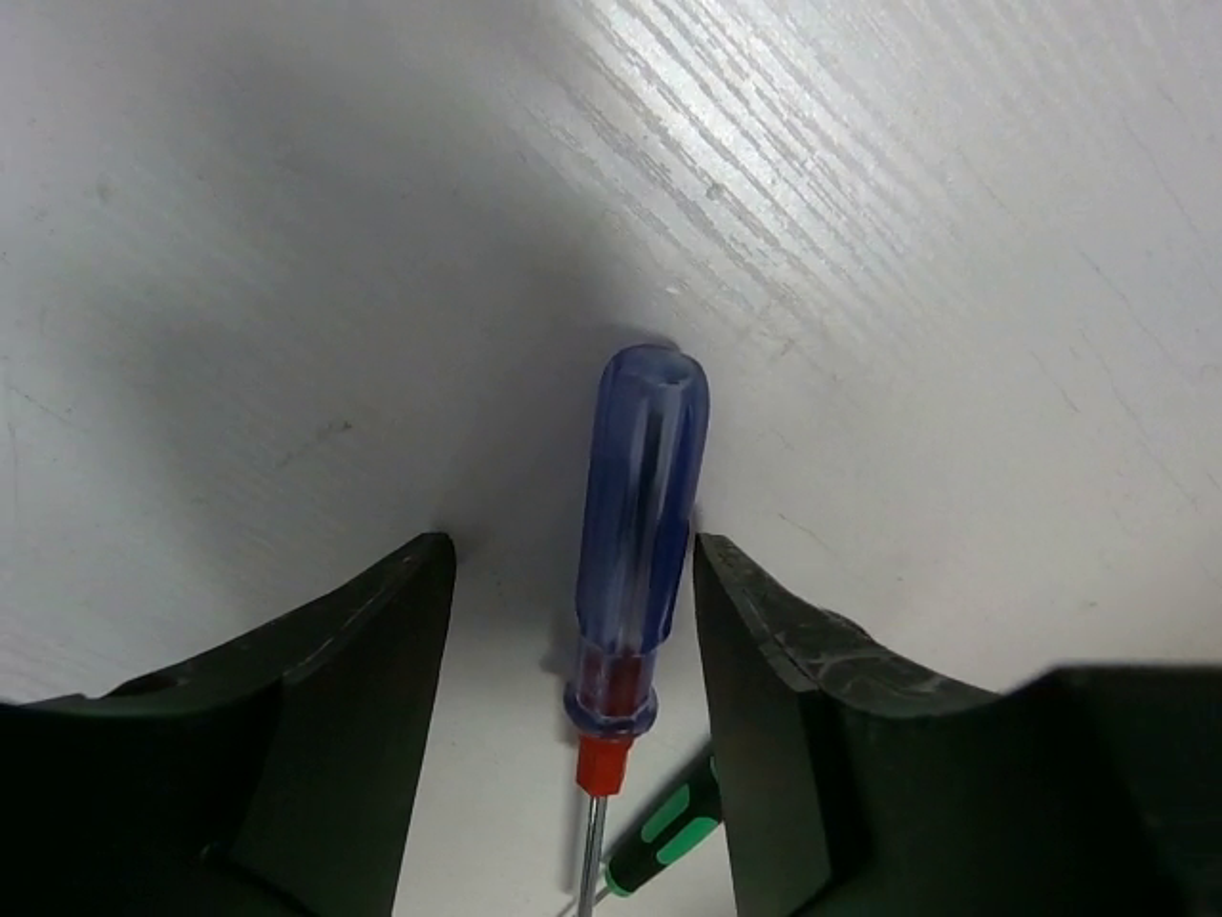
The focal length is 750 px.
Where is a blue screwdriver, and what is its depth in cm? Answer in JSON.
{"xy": [640, 516], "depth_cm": 13.4}
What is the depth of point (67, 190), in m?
0.112
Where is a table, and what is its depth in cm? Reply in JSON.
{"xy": [955, 230], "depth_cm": 13.1}
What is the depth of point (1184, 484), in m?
0.165
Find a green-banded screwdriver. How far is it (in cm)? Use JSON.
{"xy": [669, 826], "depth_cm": 18.9}
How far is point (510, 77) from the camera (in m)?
0.111
